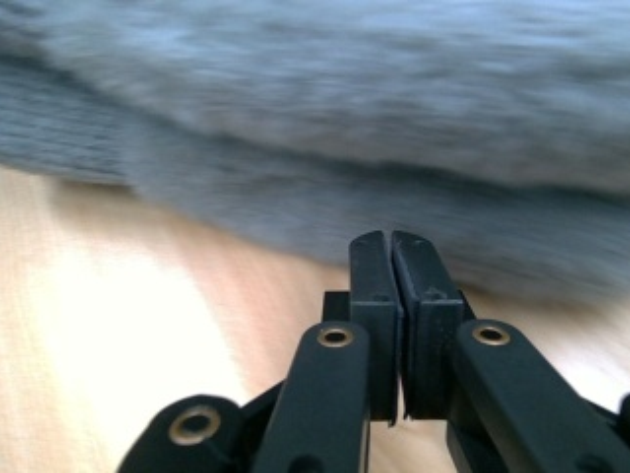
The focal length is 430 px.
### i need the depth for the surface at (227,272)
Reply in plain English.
Approximately 5.5 in.

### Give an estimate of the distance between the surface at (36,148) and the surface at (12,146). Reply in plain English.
~0.4 in

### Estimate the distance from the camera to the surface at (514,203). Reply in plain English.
3.6 in, roughly.

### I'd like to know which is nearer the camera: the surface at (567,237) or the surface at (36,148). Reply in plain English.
The surface at (567,237) is closer.

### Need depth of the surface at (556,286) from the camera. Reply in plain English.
That's 3.7 in.

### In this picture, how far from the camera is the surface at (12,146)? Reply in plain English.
That's 5.2 in.

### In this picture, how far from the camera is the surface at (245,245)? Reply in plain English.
About 5.7 in from the camera.

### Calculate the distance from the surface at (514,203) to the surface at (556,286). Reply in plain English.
0.9 in or so.

